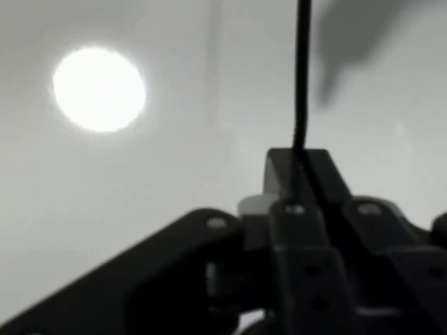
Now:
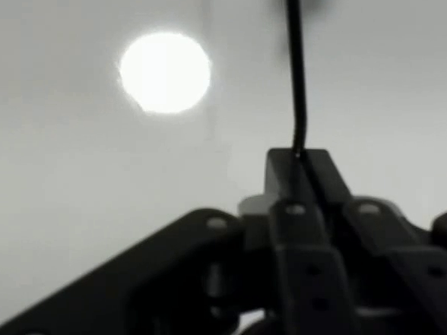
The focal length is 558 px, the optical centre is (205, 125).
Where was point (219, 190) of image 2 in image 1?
[85, 227]
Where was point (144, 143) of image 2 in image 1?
[28, 159]
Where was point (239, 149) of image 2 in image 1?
[117, 195]
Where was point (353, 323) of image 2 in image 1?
on the gripper
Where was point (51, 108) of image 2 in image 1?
out of view
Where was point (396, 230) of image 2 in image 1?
on the gripper
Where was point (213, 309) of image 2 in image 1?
on the gripper
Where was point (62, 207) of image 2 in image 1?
out of view
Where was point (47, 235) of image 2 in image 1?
out of view
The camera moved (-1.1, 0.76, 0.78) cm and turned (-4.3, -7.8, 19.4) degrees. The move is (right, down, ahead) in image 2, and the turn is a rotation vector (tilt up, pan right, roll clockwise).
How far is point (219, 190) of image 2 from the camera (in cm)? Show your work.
Same point in image 1: (85, 227)
Lens distortion: small
With the camera's turn undone = (85, 227) rotated by (4.3, 7.8, -19.4) degrees = (195, 204)
Disparity in x = 195 - 219 = -24 px
Pixels from centre = 195 - 205 = -10 px
Depth = (focal length * move right - pixels from centre * move ahead) / disparity = (558 * (-1.1) - (-10) * 0.78) / (-24) = (-613.8 - (-7.8)) / (-24) = -606 / (-24) = 25.2 cm
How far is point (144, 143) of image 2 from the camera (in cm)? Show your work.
Same point in image 1: (28, 159)
Lens distortion: small
With the camera's turn undone = (28, 159) rotated by (4.3, 7.8, -19.4) degrees = (121, 160)
Disparity in x = 121 - 144 = -23 px
Pixels from centre = 121 - 205 = -84 px
Depth = (focal length * move right - pixels from centre * move ahead) / disparity = (558 * (-1.1) - (-84) * 0.78) / (-23) = (-613.8 - (-65.52)) / (-23) = -548.28 / (-23) = 23.8 cm
